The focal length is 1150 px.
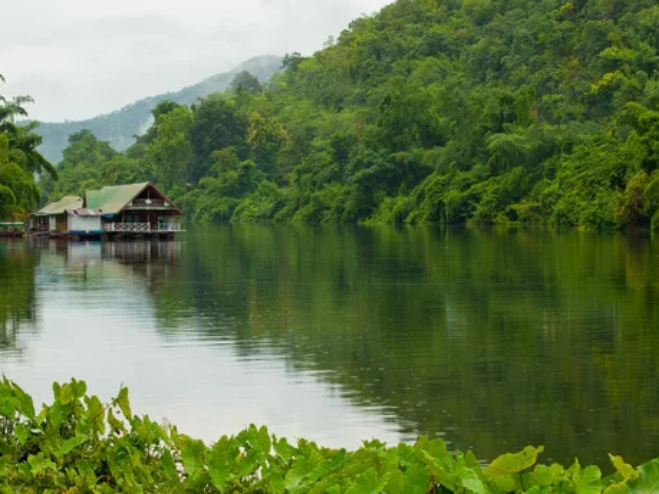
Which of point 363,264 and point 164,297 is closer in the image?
point 164,297

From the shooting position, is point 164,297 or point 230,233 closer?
point 164,297

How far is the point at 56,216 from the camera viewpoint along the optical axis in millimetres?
63362

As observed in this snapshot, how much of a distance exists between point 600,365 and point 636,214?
39828mm

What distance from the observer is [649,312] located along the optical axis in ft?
60.7

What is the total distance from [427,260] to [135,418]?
89.9 feet

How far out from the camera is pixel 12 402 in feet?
22.3

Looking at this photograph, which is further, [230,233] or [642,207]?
[230,233]

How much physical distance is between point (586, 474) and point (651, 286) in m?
19.5

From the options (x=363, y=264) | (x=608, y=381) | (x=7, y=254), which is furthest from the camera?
(x=7, y=254)

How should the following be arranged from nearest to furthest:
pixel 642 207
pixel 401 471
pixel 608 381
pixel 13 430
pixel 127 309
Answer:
pixel 401 471 → pixel 13 430 → pixel 608 381 → pixel 127 309 → pixel 642 207

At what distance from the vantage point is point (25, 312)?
2032 cm

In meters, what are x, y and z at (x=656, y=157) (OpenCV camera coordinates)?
(14.27, -3.91, 49.85)

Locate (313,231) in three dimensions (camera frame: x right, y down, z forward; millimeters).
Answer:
(-901, -860, 65539)

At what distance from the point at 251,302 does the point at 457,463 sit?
17.5 metres

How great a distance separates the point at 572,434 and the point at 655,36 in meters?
71.0

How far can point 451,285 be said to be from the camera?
24411 mm

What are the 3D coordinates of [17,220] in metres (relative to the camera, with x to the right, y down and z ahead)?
(-17.58, -1.50, 64.96)

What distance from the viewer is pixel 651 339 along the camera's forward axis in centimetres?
1557

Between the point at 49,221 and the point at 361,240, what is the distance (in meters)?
21.6

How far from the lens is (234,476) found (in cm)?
518

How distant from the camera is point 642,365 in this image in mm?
13495

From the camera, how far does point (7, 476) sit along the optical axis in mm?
6614
